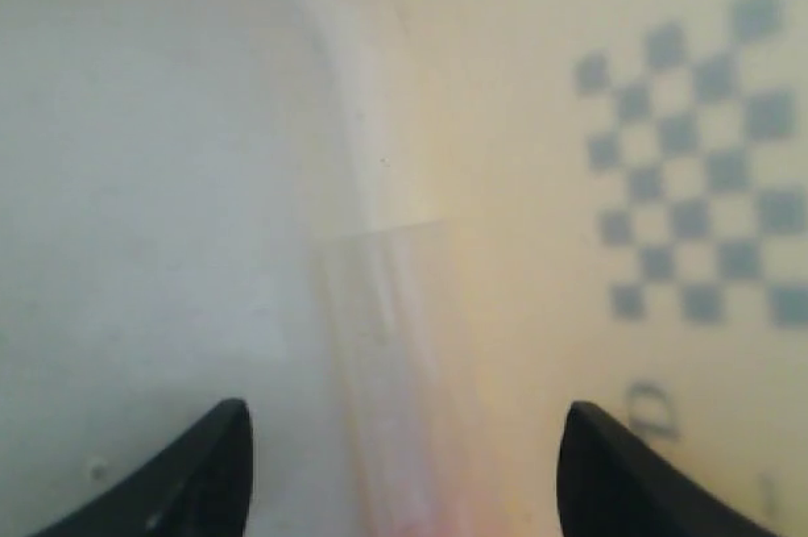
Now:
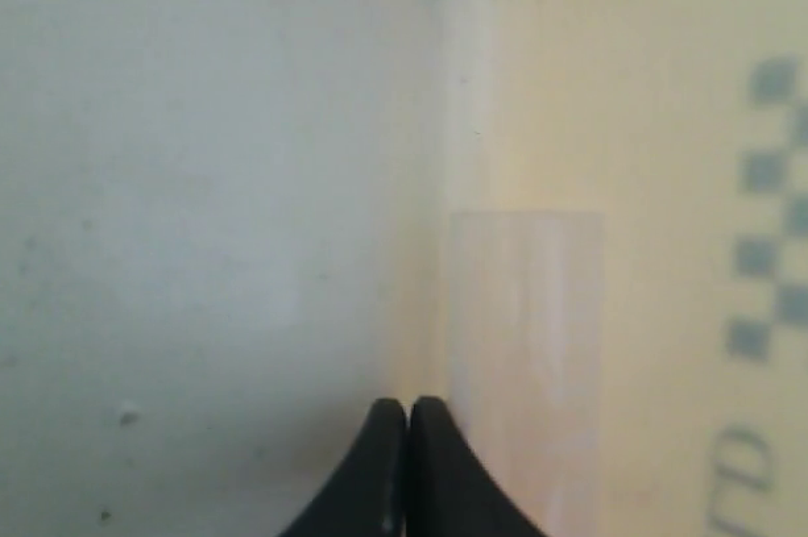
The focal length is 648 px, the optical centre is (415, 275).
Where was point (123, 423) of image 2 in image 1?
[94, 477]
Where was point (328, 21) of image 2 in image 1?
[217, 89]
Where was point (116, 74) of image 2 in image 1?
[30, 175]
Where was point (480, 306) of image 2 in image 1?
[414, 314]
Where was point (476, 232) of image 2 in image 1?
[397, 248]
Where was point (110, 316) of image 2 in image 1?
[62, 386]
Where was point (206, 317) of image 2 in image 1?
[152, 371]
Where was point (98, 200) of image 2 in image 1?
[33, 287]
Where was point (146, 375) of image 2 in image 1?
[106, 432]
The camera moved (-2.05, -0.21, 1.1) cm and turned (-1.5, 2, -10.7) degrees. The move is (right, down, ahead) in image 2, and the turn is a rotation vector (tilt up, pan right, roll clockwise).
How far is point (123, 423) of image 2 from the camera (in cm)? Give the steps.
In image 1: (94, 477)
Lens distortion: small
Without the rotation = (94, 477) rotated by (1.5, -2, 10.7) degrees = (37, 397)
Disparity in x = 37 - 123 = -86 px
Pixels from centre = 37 - 415 = -378 px
Depth = (focal length * move right - pixels from centre * move ahead) / disparity = (648 * (-2.05) - (-378) * 1.1) / (-86) = (-1328.4 - (-415.8)) / (-86) = -912.6 / (-86) = 10.6 cm
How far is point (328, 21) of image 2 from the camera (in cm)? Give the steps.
In image 1: (217, 89)
Lens distortion: small
Without the rotation = (217, 89) rotated by (1.5, -2, 10.7) degrees = (231, 32)
Disparity in x = 231 - 328 = -97 px
Pixels from centre = 231 - 415 = -184 px
Depth = (focal length * move right - pixels from centre * move ahead) / disparity = (648 * (-2.05) - (-184) * 1.1) / (-97) = (-1328.4 - (-202.4)) / (-97) = -1126 / (-97) = 11.6 cm
